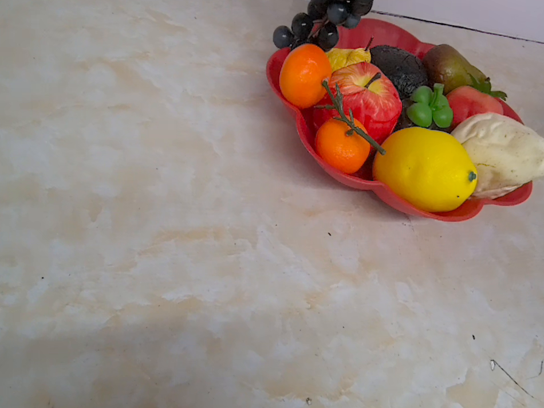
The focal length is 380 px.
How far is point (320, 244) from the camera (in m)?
0.30
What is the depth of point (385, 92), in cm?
31.3
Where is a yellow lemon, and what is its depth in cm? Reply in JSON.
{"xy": [425, 168], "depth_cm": 27.5}
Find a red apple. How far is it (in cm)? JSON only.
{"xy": [365, 99], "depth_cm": 30.5}
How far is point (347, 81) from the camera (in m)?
0.31
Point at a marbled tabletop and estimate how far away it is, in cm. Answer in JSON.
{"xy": [6, 199], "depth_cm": 25.2}
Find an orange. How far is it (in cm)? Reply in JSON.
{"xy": [303, 73], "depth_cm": 28.6}
